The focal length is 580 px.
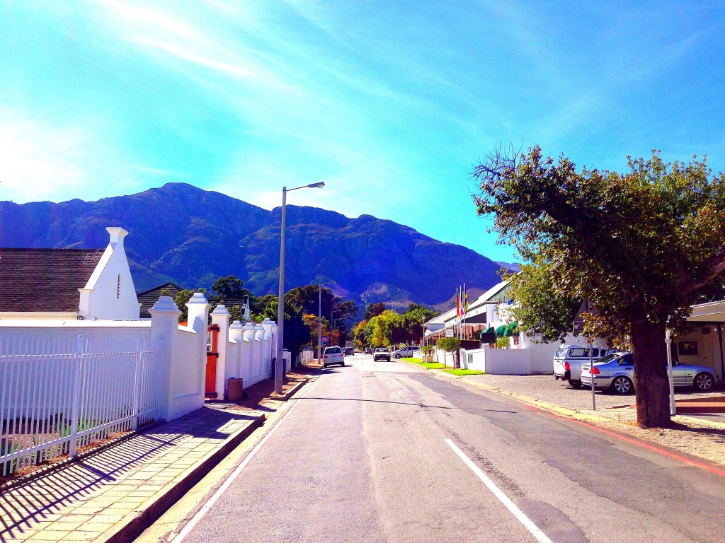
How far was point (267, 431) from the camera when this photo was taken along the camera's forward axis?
42.5ft

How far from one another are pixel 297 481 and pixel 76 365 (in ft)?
13.2

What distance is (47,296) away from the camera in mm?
22734

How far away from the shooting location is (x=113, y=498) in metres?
6.77

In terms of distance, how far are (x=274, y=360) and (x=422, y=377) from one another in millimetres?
8717

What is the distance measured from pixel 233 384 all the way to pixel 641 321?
1226 cm

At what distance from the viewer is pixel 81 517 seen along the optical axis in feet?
19.7

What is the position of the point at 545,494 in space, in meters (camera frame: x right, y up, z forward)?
(2.19, -2.67, 6.96)

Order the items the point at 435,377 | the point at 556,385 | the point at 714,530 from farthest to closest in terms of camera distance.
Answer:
1. the point at 435,377
2. the point at 556,385
3. the point at 714,530

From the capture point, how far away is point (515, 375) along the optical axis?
3394 centimetres

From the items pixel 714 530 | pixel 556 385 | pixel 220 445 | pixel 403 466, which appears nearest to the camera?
pixel 714 530

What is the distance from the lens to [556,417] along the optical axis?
15422 mm

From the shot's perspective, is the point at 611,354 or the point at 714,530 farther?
the point at 611,354

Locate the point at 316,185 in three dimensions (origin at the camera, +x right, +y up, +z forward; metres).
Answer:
(-1.92, 3.62, 24.50)

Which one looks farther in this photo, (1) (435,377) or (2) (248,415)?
(1) (435,377)

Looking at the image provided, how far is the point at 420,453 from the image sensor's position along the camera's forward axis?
384 inches

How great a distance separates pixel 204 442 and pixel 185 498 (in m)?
3.50

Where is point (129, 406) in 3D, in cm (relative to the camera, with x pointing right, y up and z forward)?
(-445, -257, 1110)

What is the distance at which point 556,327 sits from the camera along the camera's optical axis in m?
26.9

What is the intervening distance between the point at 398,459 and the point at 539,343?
24499mm

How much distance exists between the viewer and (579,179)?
12.6 meters

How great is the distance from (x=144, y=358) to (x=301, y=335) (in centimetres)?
3308

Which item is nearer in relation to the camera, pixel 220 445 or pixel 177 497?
pixel 177 497
